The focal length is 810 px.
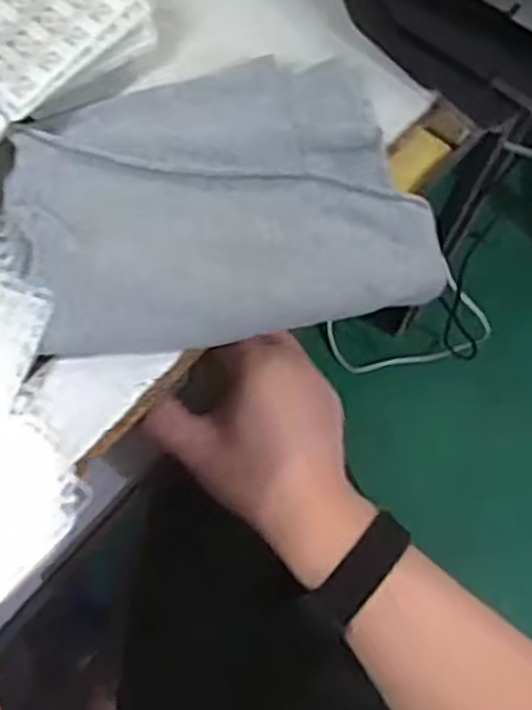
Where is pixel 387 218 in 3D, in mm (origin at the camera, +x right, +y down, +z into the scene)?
(52, -59, 343)

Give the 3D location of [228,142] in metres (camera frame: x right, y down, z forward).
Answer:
(-0.016, -0.093, 0.347)

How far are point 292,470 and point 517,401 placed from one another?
96.0 cm

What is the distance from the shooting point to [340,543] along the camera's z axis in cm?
42.1

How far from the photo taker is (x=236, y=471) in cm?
42.4

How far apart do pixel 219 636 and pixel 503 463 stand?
0.82 metres

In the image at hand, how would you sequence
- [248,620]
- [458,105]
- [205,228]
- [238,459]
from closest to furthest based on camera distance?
[205,228], [458,105], [238,459], [248,620]

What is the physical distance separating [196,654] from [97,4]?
0.47 meters

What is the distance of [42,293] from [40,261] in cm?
1.4

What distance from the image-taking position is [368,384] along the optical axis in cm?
142.0

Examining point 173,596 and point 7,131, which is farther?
point 173,596

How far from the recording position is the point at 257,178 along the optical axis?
33.6 centimetres

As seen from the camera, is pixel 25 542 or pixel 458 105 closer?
pixel 25 542

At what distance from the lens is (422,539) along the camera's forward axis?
4.769ft

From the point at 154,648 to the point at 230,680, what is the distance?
60 millimetres

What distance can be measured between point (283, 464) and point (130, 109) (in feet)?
0.63

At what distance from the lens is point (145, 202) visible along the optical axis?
12.78 inches

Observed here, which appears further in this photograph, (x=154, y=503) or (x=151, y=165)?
(x=154, y=503)

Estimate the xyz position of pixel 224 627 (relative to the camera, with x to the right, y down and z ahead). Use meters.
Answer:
(-0.031, 0.200, 0.626)

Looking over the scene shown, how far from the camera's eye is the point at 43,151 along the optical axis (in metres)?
0.34

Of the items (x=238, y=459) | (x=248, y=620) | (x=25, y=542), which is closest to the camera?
(x=25, y=542)

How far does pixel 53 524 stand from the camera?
0.974 ft

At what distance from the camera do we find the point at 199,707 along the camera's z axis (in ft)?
2.00
